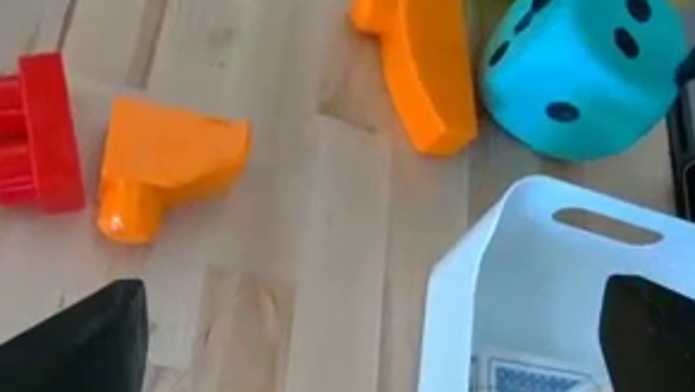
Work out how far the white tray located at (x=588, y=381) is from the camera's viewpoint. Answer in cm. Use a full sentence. Relative to the camera, the white tray located at (x=588, y=381) sits at a depth of 37.3 cm.
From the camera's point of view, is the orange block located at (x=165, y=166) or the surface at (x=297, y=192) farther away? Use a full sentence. Seen from the camera, of the surface at (x=297, y=192) and the orange block located at (x=165, y=166) the further one is the surface at (x=297, y=192).
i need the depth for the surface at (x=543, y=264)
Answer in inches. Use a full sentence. Measured from the camera, the surface at (x=543, y=264) is 15.3 in away.
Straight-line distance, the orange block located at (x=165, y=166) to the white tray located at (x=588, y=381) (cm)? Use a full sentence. The segment joining the orange block located at (x=165, y=166) and the white tray located at (x=588, y=381) has a length of 22.1 cm.
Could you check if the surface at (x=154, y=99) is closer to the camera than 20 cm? no
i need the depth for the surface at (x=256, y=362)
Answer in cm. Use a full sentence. Seen from the camera, the surface at (x=256, y=362) lies at a depth of 34.5 cm.
